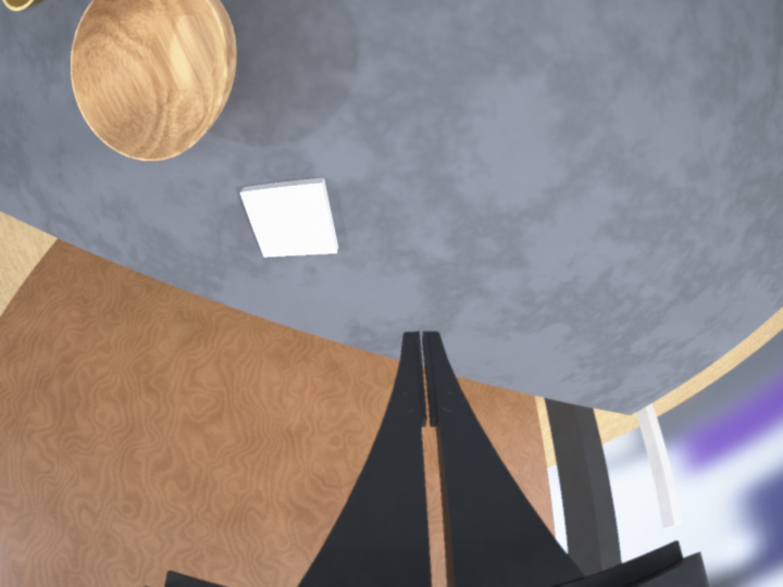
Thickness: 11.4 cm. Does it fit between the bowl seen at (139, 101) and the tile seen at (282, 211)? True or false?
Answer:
False.
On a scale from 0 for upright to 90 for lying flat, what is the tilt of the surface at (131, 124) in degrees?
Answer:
28°.
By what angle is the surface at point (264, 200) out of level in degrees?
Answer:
0°.
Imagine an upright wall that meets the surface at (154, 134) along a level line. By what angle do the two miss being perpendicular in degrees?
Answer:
62°.
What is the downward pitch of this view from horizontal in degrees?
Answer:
43°.
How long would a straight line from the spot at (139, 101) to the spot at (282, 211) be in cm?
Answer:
12.2 cm.
